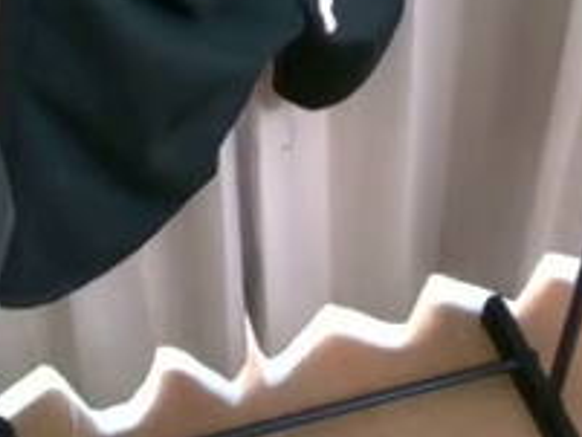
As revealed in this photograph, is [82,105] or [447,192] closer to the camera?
[82,105]

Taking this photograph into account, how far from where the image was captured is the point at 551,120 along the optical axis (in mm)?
1215

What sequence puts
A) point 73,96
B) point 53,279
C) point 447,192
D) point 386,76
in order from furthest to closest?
point 447,192 → point 386,76 → point 53,279 → point 73,96

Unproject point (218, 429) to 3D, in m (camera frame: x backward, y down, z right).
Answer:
(-1.370, 0.303, -0.105)

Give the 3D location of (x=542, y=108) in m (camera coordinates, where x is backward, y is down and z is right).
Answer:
(-1.207, -0.141, 0.320)

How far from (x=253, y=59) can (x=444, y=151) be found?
25.30 inches

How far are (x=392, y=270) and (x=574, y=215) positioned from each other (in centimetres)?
32.7

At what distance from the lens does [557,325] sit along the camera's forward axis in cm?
149.1

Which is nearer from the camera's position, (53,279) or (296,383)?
(53,279)

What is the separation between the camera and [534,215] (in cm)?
134.9

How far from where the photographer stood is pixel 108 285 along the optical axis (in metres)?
1.232

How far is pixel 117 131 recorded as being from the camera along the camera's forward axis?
62.7 centimetres

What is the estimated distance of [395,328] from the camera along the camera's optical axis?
1491 millimetres

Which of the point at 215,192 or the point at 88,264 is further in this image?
the point at 215,192

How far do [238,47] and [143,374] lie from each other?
834mm

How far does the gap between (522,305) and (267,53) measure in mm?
942

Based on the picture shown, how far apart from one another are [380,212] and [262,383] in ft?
1.103

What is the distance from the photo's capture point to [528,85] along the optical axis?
3.902 feet

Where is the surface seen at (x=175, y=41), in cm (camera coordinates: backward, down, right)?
(-59.7, -11.2, -7.3)

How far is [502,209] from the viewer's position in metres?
1.361

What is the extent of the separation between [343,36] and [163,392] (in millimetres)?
780

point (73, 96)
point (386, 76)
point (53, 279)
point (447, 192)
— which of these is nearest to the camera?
point (73, 96)

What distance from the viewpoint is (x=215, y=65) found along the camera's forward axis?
0.642 metres
